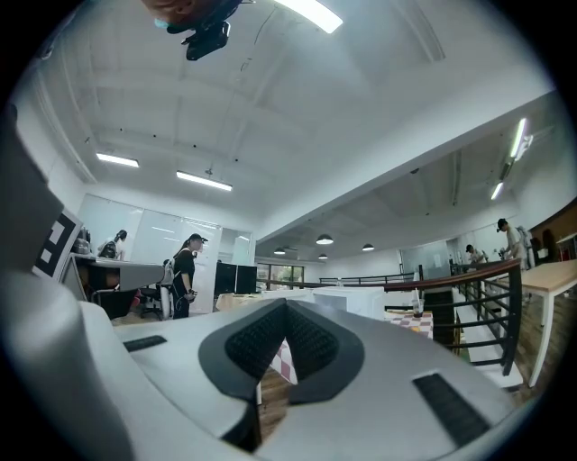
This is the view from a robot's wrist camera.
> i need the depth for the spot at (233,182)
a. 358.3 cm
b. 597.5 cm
a. 358.3 cm
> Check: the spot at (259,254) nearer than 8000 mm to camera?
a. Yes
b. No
a. Yes
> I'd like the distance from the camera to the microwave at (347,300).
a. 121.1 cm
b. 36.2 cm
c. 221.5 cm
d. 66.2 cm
d. 66.2 cm
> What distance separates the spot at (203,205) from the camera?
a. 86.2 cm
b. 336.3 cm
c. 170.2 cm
b. 336.3 cm
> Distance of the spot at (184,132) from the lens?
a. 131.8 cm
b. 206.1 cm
b. 206.1 cm
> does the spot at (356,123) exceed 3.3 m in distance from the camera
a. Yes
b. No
b. No
